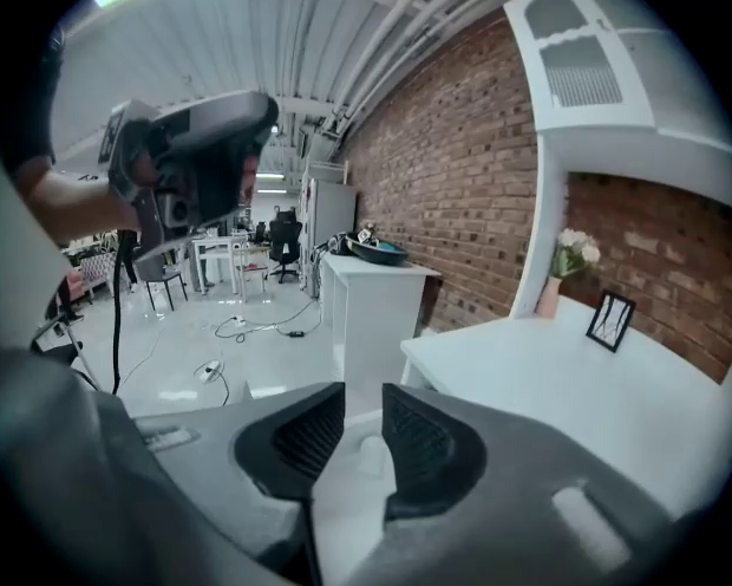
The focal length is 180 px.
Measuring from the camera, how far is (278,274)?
2.830 m

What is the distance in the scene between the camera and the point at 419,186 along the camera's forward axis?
46.70 inches

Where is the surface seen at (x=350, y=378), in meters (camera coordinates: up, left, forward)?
(-0.532, 0.098, 1.042)

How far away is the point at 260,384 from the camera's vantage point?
2.981 feet

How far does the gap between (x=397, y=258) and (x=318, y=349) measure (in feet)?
2.882

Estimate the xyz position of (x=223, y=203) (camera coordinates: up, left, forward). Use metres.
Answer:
(0.077, 0.122, 0.119)

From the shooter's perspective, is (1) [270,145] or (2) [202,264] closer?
(2) [202,264]

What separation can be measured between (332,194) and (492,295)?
2.050 metres

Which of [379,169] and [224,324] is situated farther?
[379,169]

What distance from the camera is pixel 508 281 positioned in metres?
0.697

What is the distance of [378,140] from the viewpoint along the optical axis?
65.00 inches

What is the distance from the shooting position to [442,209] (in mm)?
1026

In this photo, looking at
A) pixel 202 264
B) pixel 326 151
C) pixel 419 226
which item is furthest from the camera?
pixel 326 151

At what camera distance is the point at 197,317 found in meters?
1.431

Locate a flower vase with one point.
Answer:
[563,275]

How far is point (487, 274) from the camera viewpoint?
31.45 inches

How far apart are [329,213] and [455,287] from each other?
1.769 m

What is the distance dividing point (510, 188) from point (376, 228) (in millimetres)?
1378
